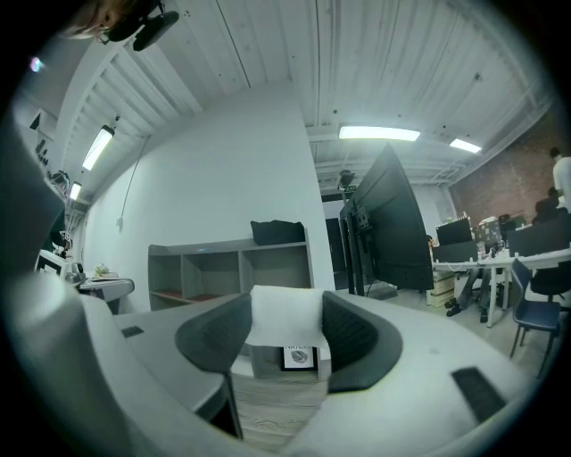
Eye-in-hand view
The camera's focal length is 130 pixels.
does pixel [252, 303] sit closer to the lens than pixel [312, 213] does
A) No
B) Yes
B
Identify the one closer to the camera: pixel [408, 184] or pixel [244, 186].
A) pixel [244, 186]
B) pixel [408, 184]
B
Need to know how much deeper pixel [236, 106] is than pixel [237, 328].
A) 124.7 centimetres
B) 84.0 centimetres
B
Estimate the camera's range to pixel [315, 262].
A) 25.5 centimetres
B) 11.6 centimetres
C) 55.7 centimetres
C
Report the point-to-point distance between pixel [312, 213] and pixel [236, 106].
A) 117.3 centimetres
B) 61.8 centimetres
A
